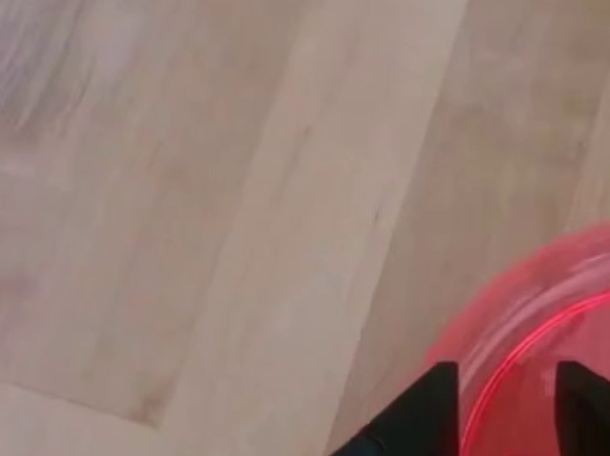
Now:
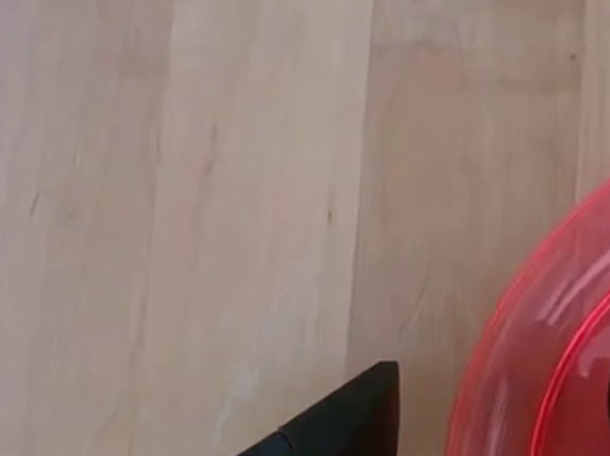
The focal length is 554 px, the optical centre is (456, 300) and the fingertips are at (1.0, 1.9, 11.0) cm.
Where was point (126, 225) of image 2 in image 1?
[221, 189]
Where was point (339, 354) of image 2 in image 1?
[358, 327]
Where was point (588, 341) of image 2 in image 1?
[528, 350]
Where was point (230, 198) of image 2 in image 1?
[305, 186]
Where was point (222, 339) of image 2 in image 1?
[271, 297]
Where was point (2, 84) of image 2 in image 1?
[154, 60]
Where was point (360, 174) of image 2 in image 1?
[406, 192]
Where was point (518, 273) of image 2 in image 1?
[491, 283]
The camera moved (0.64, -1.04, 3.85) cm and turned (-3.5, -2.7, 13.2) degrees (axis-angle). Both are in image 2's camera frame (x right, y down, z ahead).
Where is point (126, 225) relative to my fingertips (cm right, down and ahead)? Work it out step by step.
Same point in image 1: (221, 189)
Lens distortion: small
With the camera's turn undone = (221, 189) rotated by (3.5, 2.7, -13.2) degrees = (226, 210)
Disparity in x = 226 - 126 = 100 px
Pixels from centre = 226 - 456 = -230 px
Depth = (focal length * move right - pixels from centre * move ahead) / disparity = (554 * 0.64 - (-230) * 3.85) / 100 = (354.56 - (-885.5)) / 100 = 1240.06 / 100 = 12.4 cm
Right of the camera = (x - centre x) * depth / focal length = (126 - 456) * 12.4 / 554 = -7.4 cm
Down from the camera = (y - centre y) * depth / focal length = (225 - 300) * 12.4 / 554 = -1.7 cm
From the fingertips = (right, down, depth) - fingertips = (-7.4, -1.7, 12.4) - (1.0, 1.9, 11.0) = (-8.4, -3.6, 1.4) cm
Between the fingers? no
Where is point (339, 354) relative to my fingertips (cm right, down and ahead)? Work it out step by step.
Same point in image 1: (358, 327)
Lens distortion: small
With the camera's turn undone = (358, 327) rotated by (3.5, 2.7, -13.2) degrees = (389, 312)
Disparity in x = 389 - 339 = 50 px
Pixels from centre = 389 - 456 = -67 px
Depth = (focal length * move right - pixels from centre * move ahead) / disparity = (554 * 0.64 - (-67) * 3.85) / 50 = (354.56 - (-257.95)) / 50 = 612.51 / 50 = 12.3 cm
Right of the camera = (x - centre x) * depth / focal length = (339 - 456) * 12.3 / 554 = -2.6 cm
Down from the camera = (y - centre y) * depth / focal length = (354 - 300) * 12.3 / 554 = 1.2 cm
From the fingertips = (right, down, depth) - fingertips = (-2.6, 1.2, 12.3) - (1.0, 1.9, 11.0) = (-3.6, -0.7, 1.3) cm
Between the fingers? maybe
